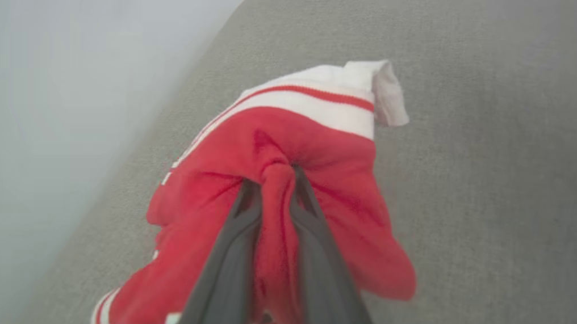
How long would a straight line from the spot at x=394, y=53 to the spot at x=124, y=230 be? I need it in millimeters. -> roughly 315mm
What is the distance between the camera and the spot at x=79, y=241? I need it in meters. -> Roughly 0.240m.
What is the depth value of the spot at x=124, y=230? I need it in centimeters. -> Looks like 23.2cm.
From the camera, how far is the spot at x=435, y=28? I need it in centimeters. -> 31.2cm, roughly.
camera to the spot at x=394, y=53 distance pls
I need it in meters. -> Estimated at 0.295m.
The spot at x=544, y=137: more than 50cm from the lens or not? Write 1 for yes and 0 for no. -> 0
